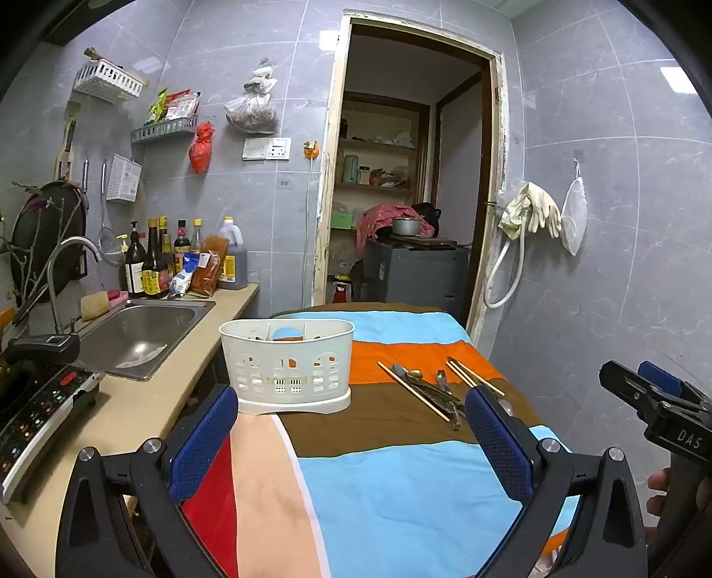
* **distance camera to the white plastic utensil holder seen at 287,366:** 34.7 centimetres.
* **distant one of the steel sink seen at 139,333, the open doorway seen at 409,178:** The open doorway.
* **the spot at 332,298 depth estimate:** 216.3 centimetres.
* **3D dist the white plastic utensil holder seen at 287,366 to the steel sink seen at 139,333:** 69.3 centimetres.
* **sensor-to-spot at 451,383 distance:** 47.6 centimetres.
* **greater camera distance (the spot at 185,153, the spot at 491,511):** The spot at 185,153.
* **more distant of the spot at 313,343 / the spot at 237,255:** The spot at 237,255.
